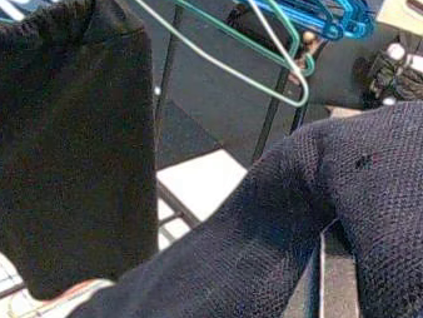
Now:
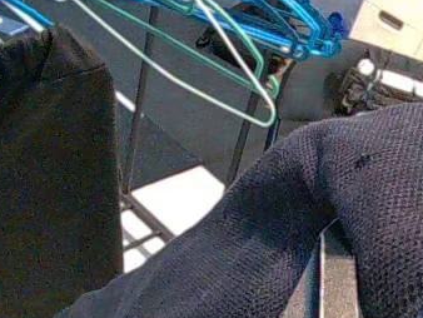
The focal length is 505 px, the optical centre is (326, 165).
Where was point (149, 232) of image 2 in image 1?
[171, 213]
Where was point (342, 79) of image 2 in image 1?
[371, 63]
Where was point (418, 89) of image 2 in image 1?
out of view
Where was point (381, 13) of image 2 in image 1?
out of view
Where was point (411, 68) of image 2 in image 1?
out of view
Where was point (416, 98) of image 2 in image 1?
out of view
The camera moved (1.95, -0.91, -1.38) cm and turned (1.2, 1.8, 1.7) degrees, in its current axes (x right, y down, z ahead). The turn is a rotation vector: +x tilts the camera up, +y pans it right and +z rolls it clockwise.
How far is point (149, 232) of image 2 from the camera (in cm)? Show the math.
Match in image 1: (171, 213)
Lens distortion: small
Without the rotation = (171, 213) rotated by (-1.2, -1.8, -1.7) degrees = (155, 229)
Shift in x = 155 − 149 = 6 px, too small to triangulate
Depth by eye ≈ 106.7 cm
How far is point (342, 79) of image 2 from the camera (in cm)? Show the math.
Match in image 1: (371, 63)
Lens distortion: small
Without the rotation = (371, 63) rotated by (-1.2, -1.8, -1.7) degrees = (352, 73)
Shift in x = 352 − 342 = 10 px
Pixels from centre = 352 − 326 = 26 px
Depth = (focal length × move right − pixels from centre × move ahead) / shift = (505 × 1.95 − 26 × (-1.38)) / 10 = (984.75 − (-35.88)) / 10 = 1020.63 / 10 = 102.1 cm
